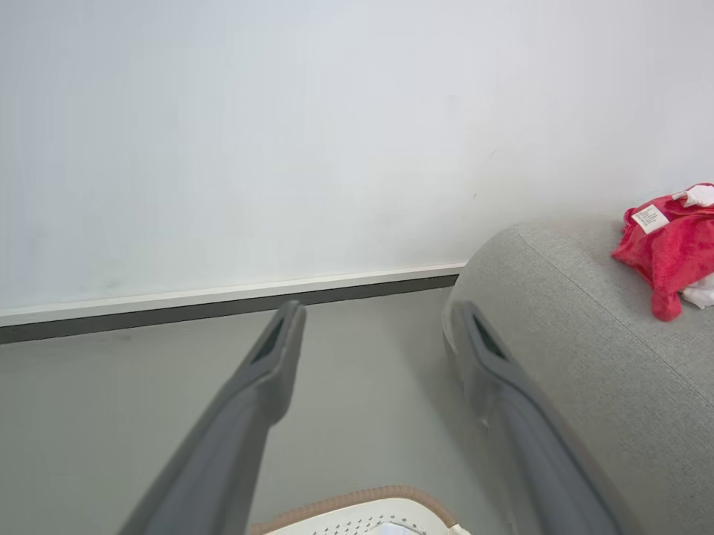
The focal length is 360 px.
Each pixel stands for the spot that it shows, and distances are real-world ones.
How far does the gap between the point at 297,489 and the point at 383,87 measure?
610mm

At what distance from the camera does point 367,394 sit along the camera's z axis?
638 mm

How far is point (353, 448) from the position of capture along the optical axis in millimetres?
553

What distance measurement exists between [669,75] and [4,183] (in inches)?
47.81

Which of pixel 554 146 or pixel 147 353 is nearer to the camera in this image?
pixel 147 353

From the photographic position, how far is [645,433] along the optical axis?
33.8 cm

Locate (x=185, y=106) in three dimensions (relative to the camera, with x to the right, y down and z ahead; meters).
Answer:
(-0.228, -0.215, 0.494)

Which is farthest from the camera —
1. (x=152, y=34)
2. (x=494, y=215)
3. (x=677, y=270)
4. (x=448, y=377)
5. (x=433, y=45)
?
(x=494, y=215)

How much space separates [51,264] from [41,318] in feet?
0.340

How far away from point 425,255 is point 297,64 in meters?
0.476

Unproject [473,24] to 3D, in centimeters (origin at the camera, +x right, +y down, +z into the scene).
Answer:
(17.9, -37.6, 55.8)

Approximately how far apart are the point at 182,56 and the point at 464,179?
52.4cm

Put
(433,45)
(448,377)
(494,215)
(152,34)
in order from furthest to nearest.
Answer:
(494,215)
(448,377)
(433,45)
(152,34)

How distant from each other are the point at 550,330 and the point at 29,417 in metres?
0.731

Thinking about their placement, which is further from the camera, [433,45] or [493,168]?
[493,168]

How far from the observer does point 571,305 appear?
1.402ft

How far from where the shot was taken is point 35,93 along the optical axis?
16.86 inches

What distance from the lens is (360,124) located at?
1.951 ft

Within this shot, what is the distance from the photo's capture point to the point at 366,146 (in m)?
0.621

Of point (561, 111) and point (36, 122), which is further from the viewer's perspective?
point (561, 111)

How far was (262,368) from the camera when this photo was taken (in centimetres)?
8.1

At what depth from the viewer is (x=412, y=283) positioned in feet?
2.852

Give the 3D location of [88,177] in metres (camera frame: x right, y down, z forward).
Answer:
(-0.367, -0.123, 0.503)
